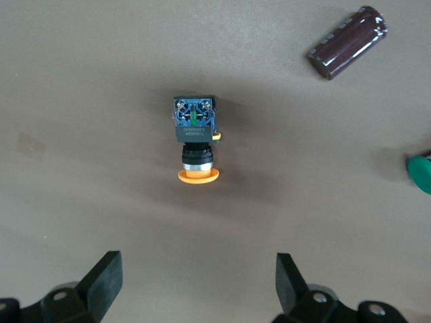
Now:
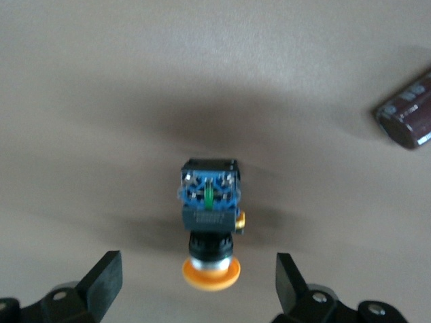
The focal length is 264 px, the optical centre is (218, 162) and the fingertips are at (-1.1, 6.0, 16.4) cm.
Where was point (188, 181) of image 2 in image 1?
[179, 107]
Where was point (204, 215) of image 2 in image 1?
[191, 129]
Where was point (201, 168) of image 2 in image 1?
[187, 98]
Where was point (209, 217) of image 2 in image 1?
[194, 131]
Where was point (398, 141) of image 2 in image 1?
[323, 75]
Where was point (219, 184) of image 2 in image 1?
[200, 108]
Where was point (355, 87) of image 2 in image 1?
[293, 38]
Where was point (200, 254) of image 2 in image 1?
[189, 159]
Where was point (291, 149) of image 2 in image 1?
[252, 86]
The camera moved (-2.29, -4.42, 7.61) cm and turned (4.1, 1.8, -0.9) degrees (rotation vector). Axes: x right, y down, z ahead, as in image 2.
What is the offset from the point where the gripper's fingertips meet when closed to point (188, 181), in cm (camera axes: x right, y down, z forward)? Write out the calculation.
In image 1: (179, 107)
Lens distortion: small
Without the rotation = (179, 107) rotated by (-4.1, -1.8, 0.9) degrees = (172, 126)
Disparity in y = 126 - 181 = -55 px
Pixels from centre = 126 - 162 = -36 px
Depth = (focal length * move down - pixels from centre * move ahead) / disparity = (264 * (-4.42) - (-36) * 7.61) / (-55) = (-1166.88 - (-273.96)) / (-55) = -892.92 / (-55) = 16.2 cm
Right of the camera = (x - centre x) * depth / focal length = (188 - 218) * 16.2 / 264 = -1.8 cm
Down from the camera = (y - centre y) * depth / focal length = (181 - 162) * 16.2 / 264 = 1.2 cm
Offset = (right, down, depth) - fingertips = (-1.8, 1.2, 16.2) - (-1.1, 6.0, 16.4) = (-0.7, -4.8, -0.2) cm
Would closing now pinch that exact spot? no
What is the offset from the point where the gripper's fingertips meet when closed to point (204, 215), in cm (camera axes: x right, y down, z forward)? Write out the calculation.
In image 1: (191, 129)
Lens distortion: small
Without the rotation = (191, 129) rotated by (-4.1, -1.8, 0.9) degrees = (183, 147)
Disparity in y = 147 - 215 = -68 px
Pixels from centre = 147 - 162 = -15 px
Depth = (focal length * move down - pixels from centre * move ahead) / disparity = (264 * (-4.42) - (-15) * 7.61) / (-68) = (-1166.88 - (-114.15)) / (-68) = -1052.73 / (-68) = 15.5 cm
Right of the camera = (x - centre x) * depth / focal length = (204 - 218) * 15.5 / 264 = -0.8 cm
Down from the camera = (y - centre y) * depth / focal length = (215 - 162) * 15.5 / 264 = 3.1 cm
Offset = (right, down, depth) - fingertips = (-0.8, 3.1, 15.5) - (-1.1, 6.0, 16.4) = (0.3, -2.9, -0.9) cm
Would closing now pinch that exact spot? no
